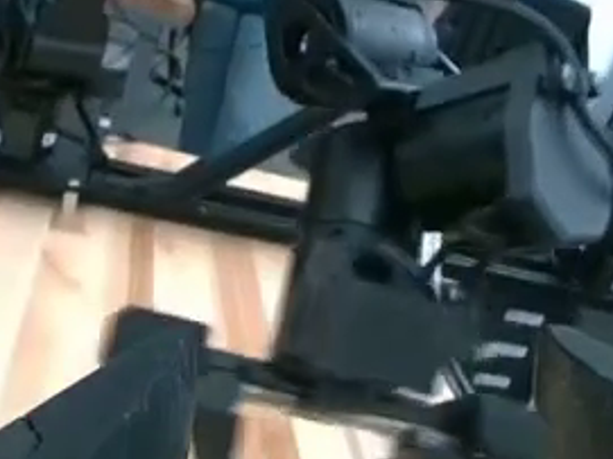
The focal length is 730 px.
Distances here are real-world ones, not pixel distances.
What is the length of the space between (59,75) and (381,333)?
1.458 ft

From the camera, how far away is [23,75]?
600mm

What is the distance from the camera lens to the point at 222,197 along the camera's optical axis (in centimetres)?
71.2

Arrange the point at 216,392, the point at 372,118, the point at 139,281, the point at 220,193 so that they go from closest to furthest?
the point at 216,392, the point at 372,118, the point at 139,281, the point at 220,193

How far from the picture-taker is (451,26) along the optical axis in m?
0.64

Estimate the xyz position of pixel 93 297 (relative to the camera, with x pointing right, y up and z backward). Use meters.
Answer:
(-0.153, -0.049, -0.526)

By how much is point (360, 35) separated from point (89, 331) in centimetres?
28.4

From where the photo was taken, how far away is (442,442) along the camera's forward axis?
29.6 cm

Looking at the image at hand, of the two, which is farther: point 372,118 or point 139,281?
point 139,281

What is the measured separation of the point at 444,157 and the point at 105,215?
1.403 ft

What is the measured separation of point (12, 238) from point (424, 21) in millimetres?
371

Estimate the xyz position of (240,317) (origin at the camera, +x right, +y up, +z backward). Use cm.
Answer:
(-5.1, -6.8, -56.6)

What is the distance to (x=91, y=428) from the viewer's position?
7.1 cm

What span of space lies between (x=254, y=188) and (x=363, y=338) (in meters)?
0.51

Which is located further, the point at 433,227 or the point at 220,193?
the point at 220,193

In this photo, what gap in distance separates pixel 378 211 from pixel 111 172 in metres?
0.43

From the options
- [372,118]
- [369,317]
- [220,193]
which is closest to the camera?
[369,317]

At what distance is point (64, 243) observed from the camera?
583 mm

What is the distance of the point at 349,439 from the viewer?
18.62 inches

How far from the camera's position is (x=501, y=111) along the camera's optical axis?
271 millimetres

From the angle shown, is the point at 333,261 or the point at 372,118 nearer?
the point at 333,261

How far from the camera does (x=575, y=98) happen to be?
0.923ft

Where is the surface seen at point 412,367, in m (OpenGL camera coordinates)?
(0.037, -0.048, -0.254)
